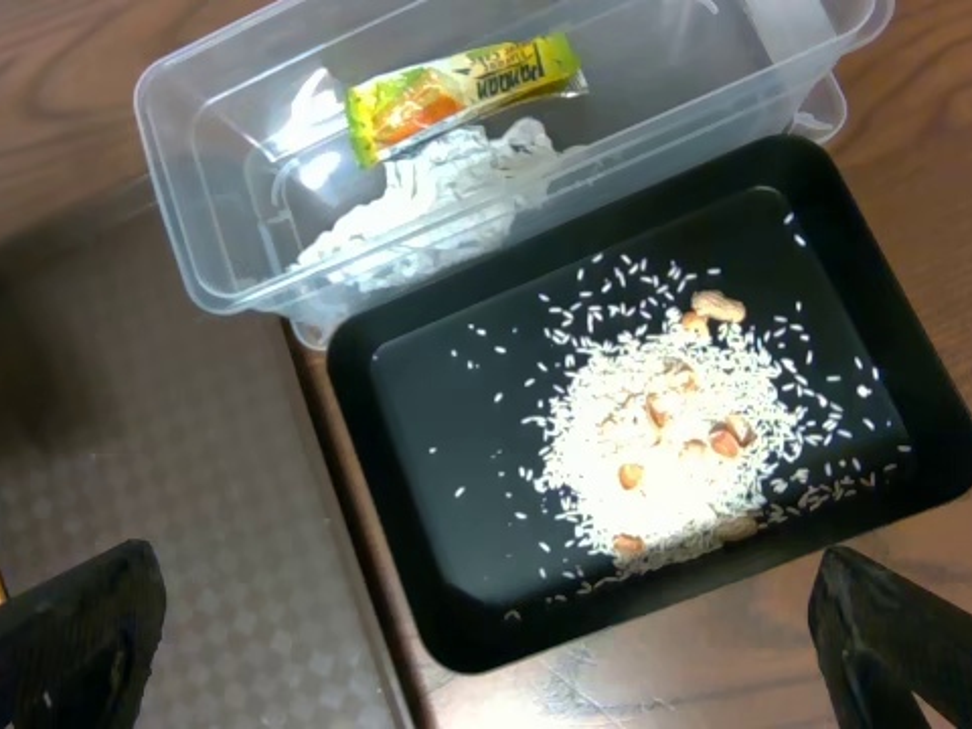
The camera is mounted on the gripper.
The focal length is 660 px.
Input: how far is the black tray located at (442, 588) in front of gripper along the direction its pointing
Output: 19.6 centimetres
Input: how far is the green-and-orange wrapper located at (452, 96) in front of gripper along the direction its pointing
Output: 32.0 centimetres
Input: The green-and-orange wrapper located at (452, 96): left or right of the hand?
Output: left
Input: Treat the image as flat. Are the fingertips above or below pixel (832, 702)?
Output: above
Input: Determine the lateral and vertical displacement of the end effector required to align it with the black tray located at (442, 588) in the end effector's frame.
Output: left: 2.0 centimetres, then down: 18.4 centimetres
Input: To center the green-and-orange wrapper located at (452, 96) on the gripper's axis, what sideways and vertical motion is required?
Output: left: 1.6 centimetres, then up: 5.4 centimetres
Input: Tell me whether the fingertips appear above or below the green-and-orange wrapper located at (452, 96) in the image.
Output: below
